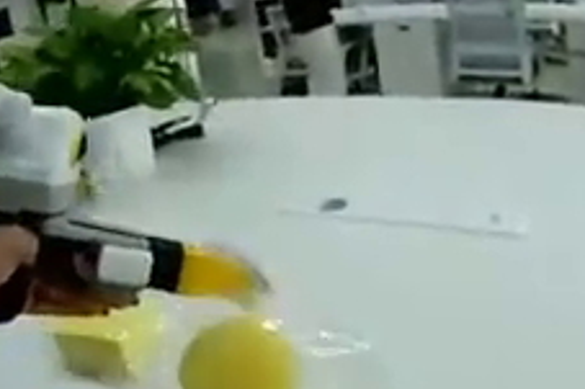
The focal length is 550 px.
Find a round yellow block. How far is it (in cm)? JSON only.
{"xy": [240, 367], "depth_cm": 33.0}
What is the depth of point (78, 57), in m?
0.816
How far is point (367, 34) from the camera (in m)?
3.222
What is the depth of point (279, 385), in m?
0.331
